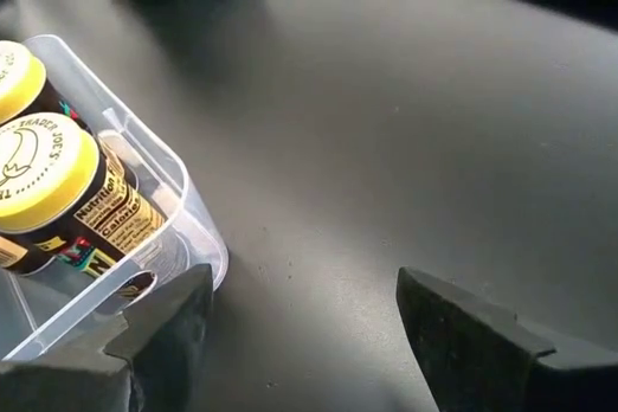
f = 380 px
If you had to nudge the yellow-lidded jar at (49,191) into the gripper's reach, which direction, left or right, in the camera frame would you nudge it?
right
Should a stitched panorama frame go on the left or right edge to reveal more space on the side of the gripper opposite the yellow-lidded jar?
right
